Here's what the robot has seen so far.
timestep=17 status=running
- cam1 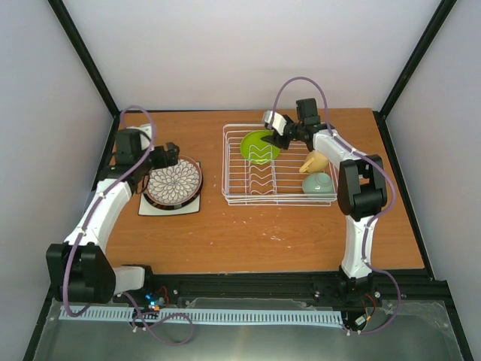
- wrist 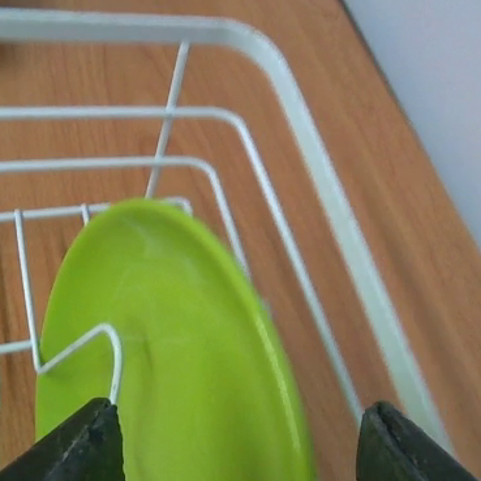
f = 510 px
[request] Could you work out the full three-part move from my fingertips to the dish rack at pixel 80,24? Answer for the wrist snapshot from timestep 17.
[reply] Left 5.6 centimetres; up 6.0 centimetres; forward 11.6 centimetres
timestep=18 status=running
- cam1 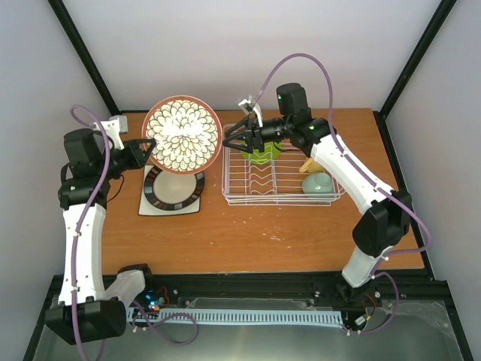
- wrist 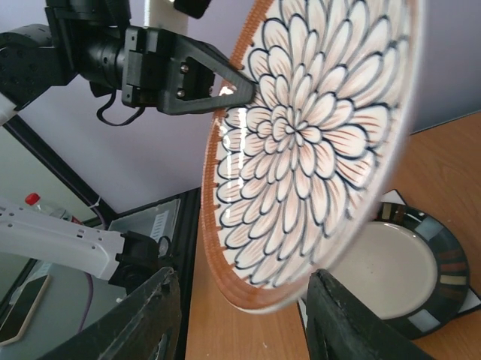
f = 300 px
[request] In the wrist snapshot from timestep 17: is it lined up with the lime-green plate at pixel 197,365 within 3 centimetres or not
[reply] Yes
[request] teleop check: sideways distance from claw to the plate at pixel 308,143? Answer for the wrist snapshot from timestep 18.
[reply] Right 3.6 centimetres
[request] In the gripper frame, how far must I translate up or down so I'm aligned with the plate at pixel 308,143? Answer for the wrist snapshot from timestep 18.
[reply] Up 1.3 centimetres
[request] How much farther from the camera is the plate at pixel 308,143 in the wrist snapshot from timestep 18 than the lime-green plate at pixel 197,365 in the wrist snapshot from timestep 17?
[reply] 3.8 centimetres
